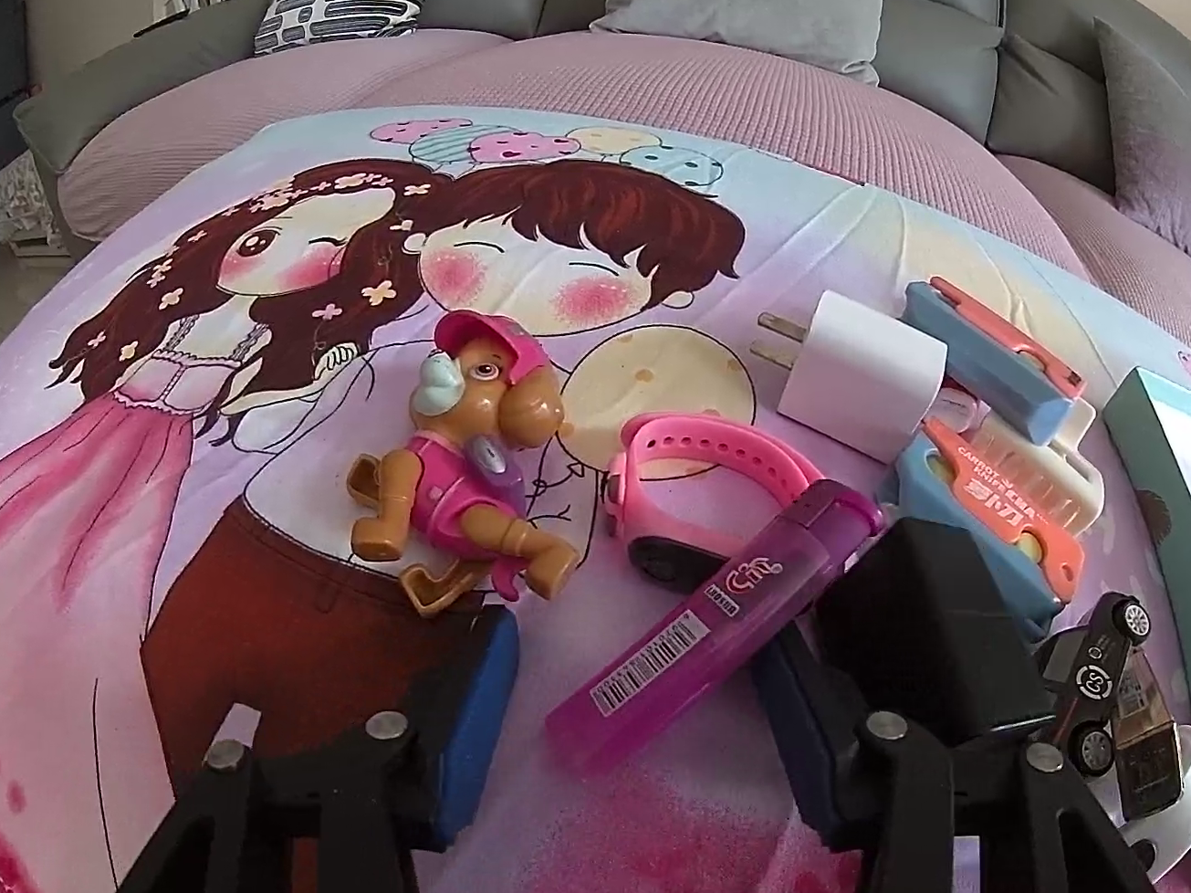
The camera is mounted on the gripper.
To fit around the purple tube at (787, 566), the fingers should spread 1.6 centimetres.
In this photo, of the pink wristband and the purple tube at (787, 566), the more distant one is the pink wristband.
